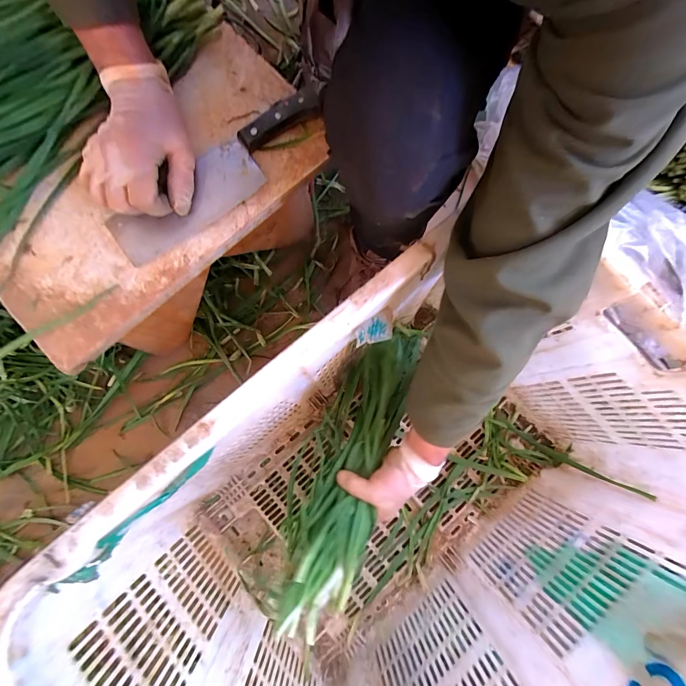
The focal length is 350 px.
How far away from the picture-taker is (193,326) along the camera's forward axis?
0.67 m

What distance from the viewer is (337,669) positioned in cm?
60.9

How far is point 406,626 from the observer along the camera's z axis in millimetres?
600

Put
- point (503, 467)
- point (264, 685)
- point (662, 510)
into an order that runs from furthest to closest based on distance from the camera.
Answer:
point (503, 467)
point (264, 685)
point (662, 510)

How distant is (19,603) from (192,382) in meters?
0.42

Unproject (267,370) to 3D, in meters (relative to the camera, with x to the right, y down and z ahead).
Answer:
(-0.071, 0.026, 0.324)

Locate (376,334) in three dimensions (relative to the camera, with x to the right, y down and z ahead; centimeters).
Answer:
(3.6, -0.9, 37.4)

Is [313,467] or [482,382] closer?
[482,382]

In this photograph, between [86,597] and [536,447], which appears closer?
[86,597]

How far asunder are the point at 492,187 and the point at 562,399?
1.501 feet

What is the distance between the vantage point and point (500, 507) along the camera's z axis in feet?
2.18

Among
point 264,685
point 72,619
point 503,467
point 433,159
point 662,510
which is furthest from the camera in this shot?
point 503,467

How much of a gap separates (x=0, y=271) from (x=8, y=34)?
241mm

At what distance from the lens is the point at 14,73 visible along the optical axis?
362 mm

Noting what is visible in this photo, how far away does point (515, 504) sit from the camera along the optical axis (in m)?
0.65

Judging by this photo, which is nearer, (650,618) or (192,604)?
(650,618)

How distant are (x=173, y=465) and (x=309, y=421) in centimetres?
38.0

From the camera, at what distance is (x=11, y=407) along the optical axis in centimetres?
63.5

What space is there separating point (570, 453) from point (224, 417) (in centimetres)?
64.0

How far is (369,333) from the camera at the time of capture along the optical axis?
14.53 inches

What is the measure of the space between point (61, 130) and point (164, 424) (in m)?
0.49

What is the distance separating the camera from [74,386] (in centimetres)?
66.3

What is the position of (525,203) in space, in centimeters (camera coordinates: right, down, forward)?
(12.7, -9.7, 24.2)
